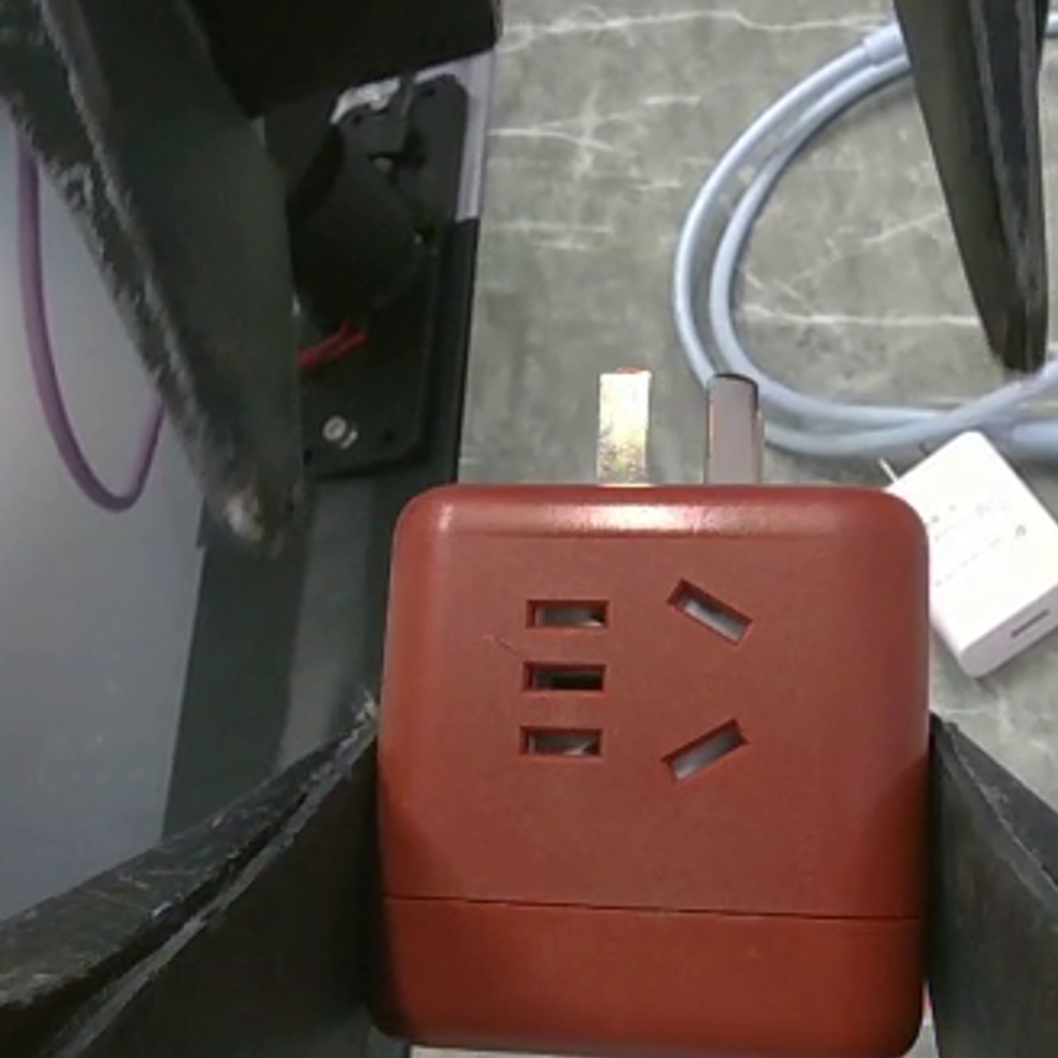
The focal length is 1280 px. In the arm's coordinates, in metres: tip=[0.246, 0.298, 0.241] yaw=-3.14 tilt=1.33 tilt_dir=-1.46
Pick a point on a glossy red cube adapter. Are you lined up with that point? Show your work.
Glossy red cube adapter: pixel (656, 720)
Going straight down, the gripper lands at: (652, 751)
Error right in the picture ≈ 0.012 m
Error up in the picture ≈ -0.005 m, ignoring height (the point only appears above the landing spot because of the viewpoint)
Picture right, in the arm's axes = (cos(yaw), sin(yaw)) = (cos(-3.14), sin(-3.14)) = (-1.000, -0.002)
Picture up, in the arm's axes = (-sin(yaw), cos(yaw)) = (0.002, -1.000)
Move = error right × picture right + error up × picture up = 0.012 × (-1.000, -0.002) + (-0.005) × (0.002, -1.000) = (-0.012, 0.005) m
Target = tip + move = (0.246, 0.298) + (-0.012, 0.005) = (0.234, 0.303) m
Distance to move = √((-0.012)² + 0.005²) = 0.013 m
Lined up (within 0.02 m)? 0.013 < 0.02, so yes
